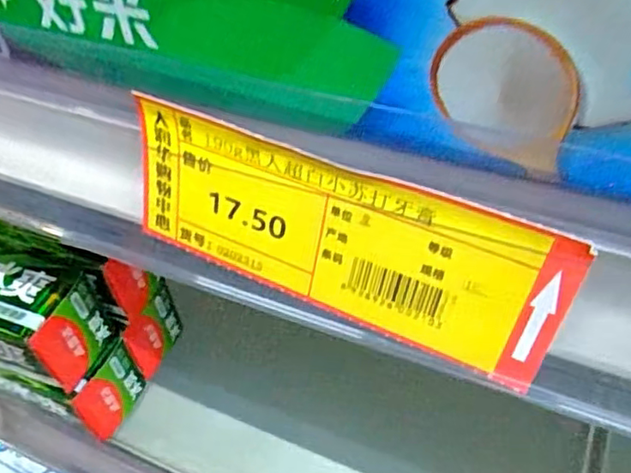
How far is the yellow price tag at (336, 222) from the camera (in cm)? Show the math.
Edge pixels: (141, 155), (566, 318)
Real size: about 10.1 cm
Apparent size = sqrt((566 - 141)^2 + (318 - 155)^2) = 455 px
Focal length: about 610 px
Depth = focal length * real size / apparent size = 610 * 10.1 / 455 = 13.5 cm
